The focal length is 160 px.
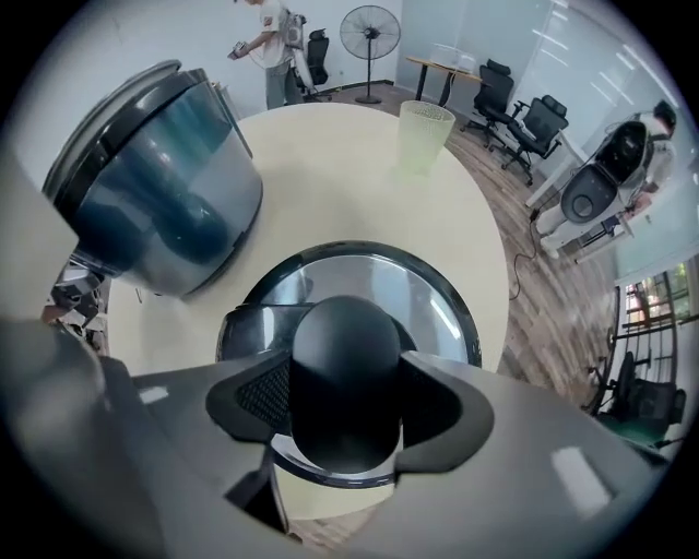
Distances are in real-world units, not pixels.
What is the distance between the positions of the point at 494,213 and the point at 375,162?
1.559 metres

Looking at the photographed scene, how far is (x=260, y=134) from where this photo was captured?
1.117 feet

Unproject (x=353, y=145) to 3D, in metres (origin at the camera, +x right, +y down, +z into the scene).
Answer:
(0.011, -0.254, 0.277)

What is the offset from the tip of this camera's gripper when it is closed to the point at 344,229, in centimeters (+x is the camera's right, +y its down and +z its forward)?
(0.3, -11.2, 10.6)

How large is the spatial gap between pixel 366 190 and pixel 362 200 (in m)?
0.022

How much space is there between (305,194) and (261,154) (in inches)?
7.88

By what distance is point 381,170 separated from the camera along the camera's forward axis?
0.822 feet

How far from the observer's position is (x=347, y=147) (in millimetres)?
275

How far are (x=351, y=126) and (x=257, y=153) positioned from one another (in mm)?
227

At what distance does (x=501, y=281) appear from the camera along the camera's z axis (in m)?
0.182

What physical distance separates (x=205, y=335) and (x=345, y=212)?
254 mm

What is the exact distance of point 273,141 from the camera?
313 millimetres

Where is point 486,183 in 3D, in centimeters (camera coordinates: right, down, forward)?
(140.8, -91.6, 125.2)

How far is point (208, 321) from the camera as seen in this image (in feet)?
0.585

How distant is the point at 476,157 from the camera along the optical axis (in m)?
1.405

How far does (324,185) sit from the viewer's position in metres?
0.243

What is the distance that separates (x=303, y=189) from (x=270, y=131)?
30.7 cm

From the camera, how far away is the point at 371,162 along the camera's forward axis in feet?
0.835

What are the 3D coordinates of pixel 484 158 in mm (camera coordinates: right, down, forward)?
(1676, -1416, 1421)
